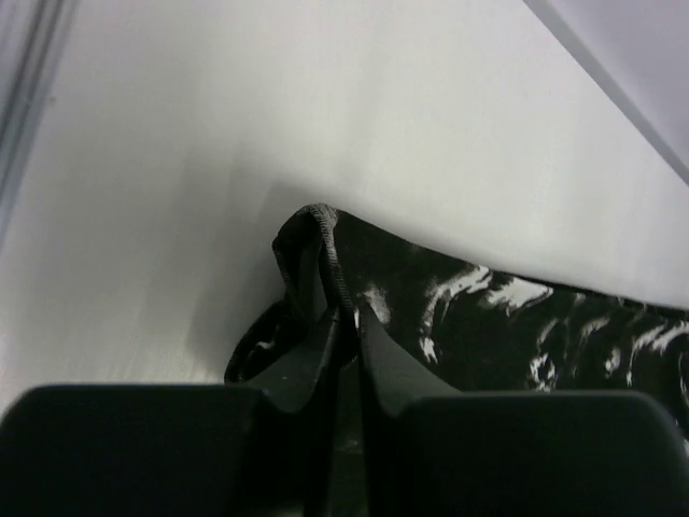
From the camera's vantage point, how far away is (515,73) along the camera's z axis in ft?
0.852

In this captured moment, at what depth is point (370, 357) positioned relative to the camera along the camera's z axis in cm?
9.5

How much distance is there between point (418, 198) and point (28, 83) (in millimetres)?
167

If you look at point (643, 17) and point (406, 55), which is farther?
point (643, 17)

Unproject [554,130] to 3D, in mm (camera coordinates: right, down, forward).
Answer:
(143, -91, 292)

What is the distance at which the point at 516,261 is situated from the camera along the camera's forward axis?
283 mm

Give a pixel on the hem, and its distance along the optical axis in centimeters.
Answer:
(327,254), 14.7 centimeters

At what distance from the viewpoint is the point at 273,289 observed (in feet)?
0.598

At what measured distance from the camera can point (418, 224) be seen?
0.744 feet

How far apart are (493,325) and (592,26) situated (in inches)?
9.04

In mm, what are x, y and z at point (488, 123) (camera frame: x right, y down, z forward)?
(82, -82, 250)

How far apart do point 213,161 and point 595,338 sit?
0.330 m

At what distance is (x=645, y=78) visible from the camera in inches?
13.47

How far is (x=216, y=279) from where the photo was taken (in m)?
0.168

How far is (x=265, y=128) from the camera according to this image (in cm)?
17.2

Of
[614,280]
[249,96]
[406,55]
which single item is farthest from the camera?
[614,280]

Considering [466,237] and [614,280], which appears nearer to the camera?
[466,237]

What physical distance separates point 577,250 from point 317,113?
247 mm
